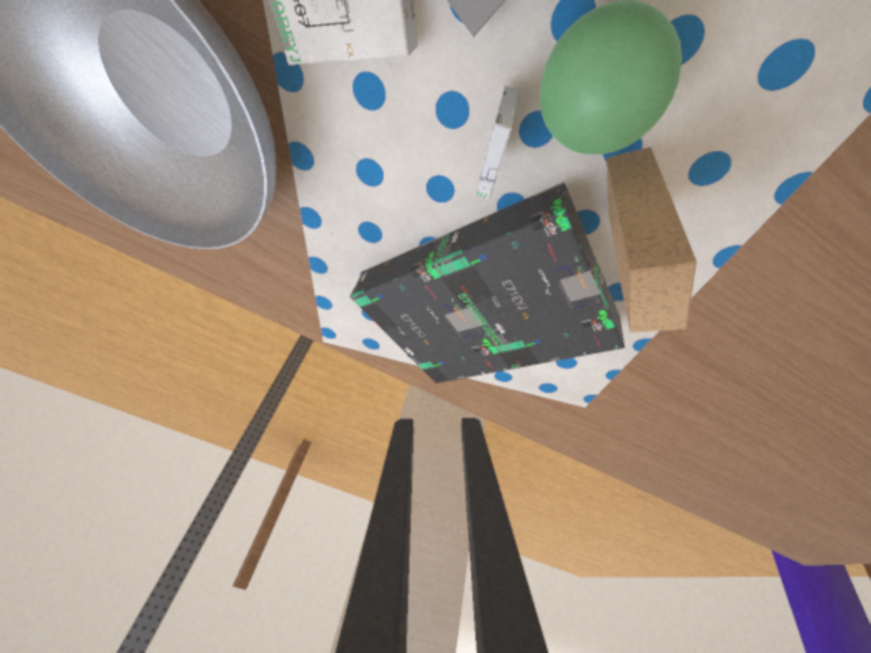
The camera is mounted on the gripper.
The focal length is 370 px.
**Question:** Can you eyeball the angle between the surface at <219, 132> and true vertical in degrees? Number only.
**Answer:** 90

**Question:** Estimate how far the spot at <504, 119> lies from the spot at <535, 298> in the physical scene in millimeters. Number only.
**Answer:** 125

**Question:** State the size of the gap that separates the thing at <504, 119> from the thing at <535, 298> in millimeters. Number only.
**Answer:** 34

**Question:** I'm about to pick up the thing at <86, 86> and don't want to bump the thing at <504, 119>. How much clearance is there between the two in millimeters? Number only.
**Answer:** 119

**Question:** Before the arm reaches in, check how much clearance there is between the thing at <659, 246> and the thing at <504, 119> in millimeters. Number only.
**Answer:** 60

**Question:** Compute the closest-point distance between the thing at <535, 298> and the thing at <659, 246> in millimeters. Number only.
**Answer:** 17

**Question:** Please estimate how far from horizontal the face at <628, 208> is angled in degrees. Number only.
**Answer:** 90

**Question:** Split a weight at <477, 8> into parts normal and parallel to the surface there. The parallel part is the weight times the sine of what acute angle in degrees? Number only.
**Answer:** 0

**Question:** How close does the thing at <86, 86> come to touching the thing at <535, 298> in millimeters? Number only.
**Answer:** 84

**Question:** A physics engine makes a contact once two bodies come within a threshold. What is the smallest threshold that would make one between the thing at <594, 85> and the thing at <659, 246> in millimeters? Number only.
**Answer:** 18

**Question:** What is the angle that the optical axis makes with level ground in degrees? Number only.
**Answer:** 40

